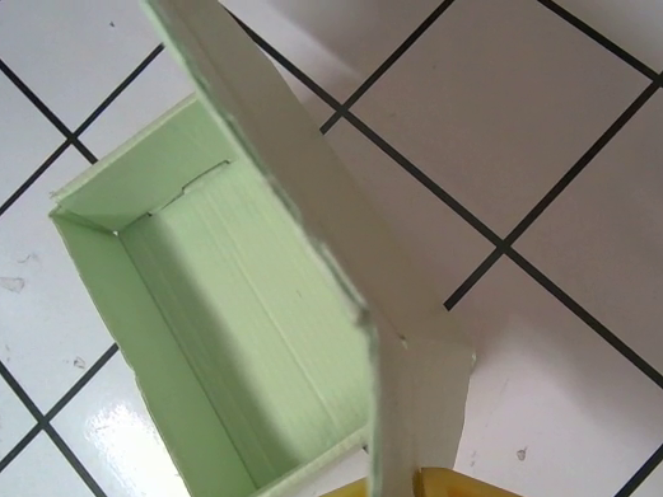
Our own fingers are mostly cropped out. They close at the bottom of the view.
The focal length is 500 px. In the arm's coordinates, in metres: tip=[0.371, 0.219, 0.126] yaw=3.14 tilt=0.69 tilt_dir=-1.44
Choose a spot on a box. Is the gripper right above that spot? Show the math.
Box: at (286, 340)
Where the gripper would land: (440, 455)
Gap right in the picture ≈ -0.066 m
Gap up in the picture ≈ 0.049 m
Picture right, in the arm's axes = (cos(yaw), sin(yaw)) = (cos(3.14), sin(3.14)) = (-1.000, 0.002)
Picture up, in the arm's axes = (-sin(yaw), cos(yaw)) = (-0.002, -1.000)
Move = gap right · picture right + gap up · picture up = -0.066 · (-1.000, 0.002) + 0.049 · (-0.002, -1.000) = (0.066, -0.049) m
New position = tip + move = (0.371, 0.219) + (0.066, -0.049) = (0.437, 0.170) m
Length of the move = √(0.066² + (-0.049)²) = 0.082 m
Lined up (within 0.02 m)? 0.082 ≥ 0.02, so no
